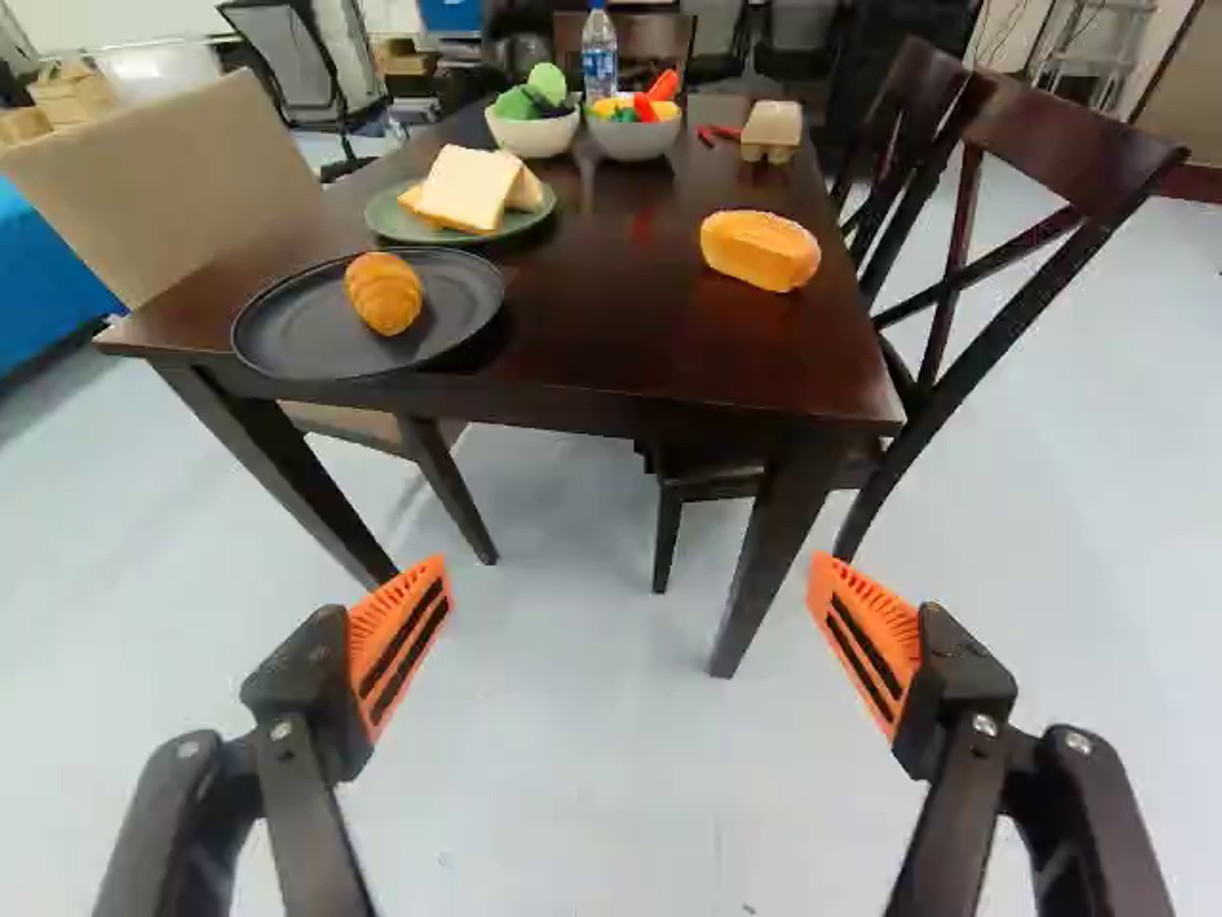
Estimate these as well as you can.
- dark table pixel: column 611, row 316
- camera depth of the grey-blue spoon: not found
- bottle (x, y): column 600, row 54
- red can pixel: not in the image
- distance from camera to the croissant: 16.7in
